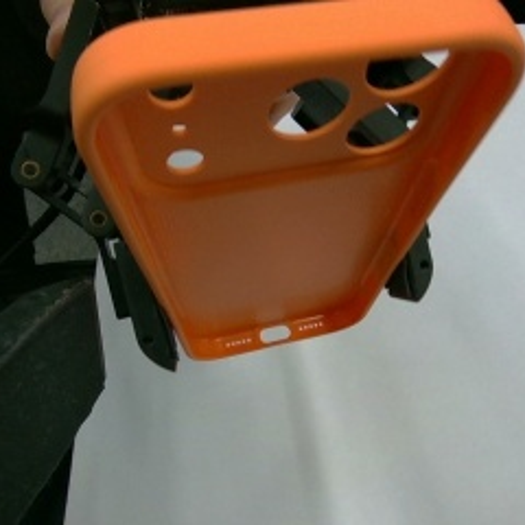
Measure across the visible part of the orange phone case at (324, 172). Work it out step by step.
True span ≈ 7.5 cm
Opposite edges: (104, 197), (467, 156)
Apparent span = sqrt((467 - 104)^2 + (197 - 156)^2) = 365 px
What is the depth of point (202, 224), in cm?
11.5
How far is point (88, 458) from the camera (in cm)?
22.6
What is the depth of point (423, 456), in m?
0.23
